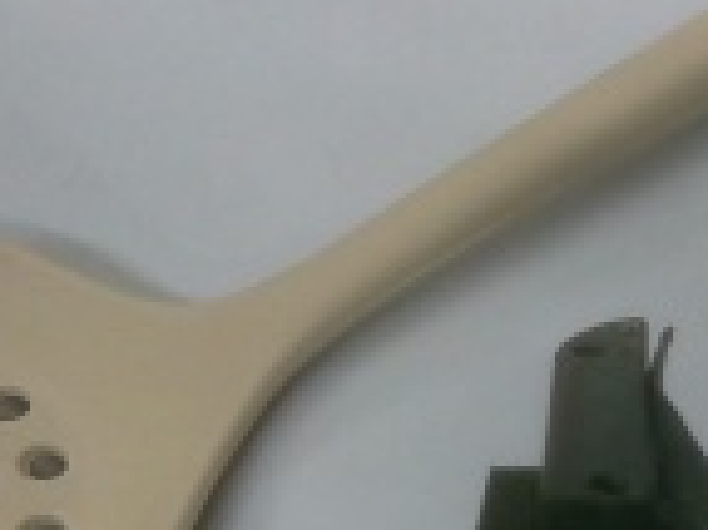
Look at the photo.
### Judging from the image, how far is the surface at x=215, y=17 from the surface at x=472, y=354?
about 10 centimeters

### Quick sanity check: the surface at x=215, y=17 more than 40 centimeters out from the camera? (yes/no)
no

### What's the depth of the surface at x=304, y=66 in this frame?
about 22 centimeters

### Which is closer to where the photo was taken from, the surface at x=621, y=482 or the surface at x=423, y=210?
the surface at x=621, y=482

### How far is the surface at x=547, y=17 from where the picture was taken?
about 20 centimeters

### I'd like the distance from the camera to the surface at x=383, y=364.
about 18 centimeters

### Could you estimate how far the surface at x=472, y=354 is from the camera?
about 17 centimeters

